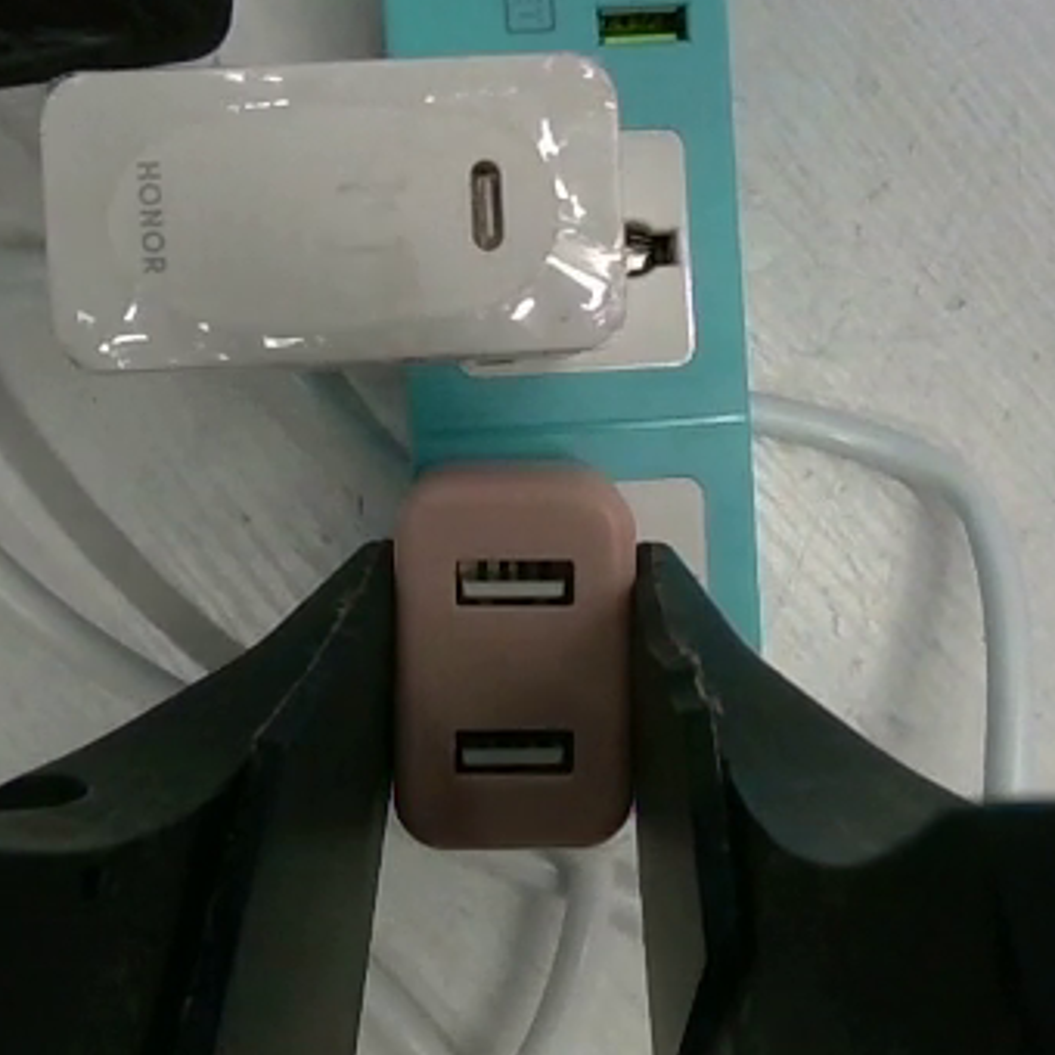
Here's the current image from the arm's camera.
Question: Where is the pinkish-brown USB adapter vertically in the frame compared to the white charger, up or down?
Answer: down

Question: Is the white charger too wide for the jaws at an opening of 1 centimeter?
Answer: yep

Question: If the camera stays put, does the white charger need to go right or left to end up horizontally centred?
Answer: right

